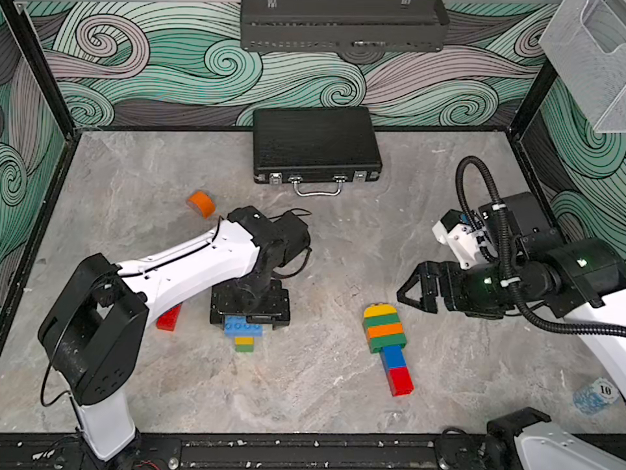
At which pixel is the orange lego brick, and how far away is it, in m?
(374, 331), 0.873 m
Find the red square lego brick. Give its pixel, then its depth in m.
(400, 383), 0.813 m
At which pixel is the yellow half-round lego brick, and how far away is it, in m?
(375, 309), 0.888 m
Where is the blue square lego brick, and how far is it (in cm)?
(393, 358), 84.2 cm
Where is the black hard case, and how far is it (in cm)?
(316, 148), 122.7 cm
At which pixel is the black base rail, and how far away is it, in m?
(397, 461), 0.764 m
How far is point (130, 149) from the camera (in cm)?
120.1
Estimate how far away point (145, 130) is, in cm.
125.0
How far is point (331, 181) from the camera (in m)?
1.100
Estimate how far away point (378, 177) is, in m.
1.116
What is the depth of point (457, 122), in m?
1.272
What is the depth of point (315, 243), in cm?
102.4
